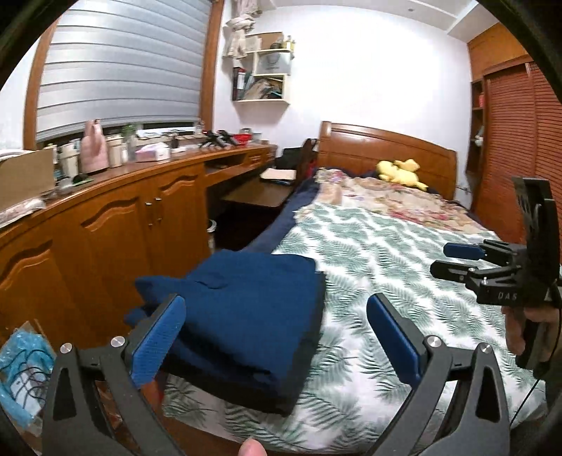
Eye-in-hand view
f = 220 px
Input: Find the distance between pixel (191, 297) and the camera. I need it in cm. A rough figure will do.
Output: about 26 centimeters
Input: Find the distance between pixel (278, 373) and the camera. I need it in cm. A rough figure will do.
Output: about 20 centimeters
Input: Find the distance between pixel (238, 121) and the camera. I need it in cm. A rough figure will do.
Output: about 192 centimeters
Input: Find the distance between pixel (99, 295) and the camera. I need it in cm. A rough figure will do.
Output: about 53 centimeters
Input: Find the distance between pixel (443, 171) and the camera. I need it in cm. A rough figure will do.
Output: about 153 centimeters
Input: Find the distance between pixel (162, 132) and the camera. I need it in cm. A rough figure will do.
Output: about 112 centimeters
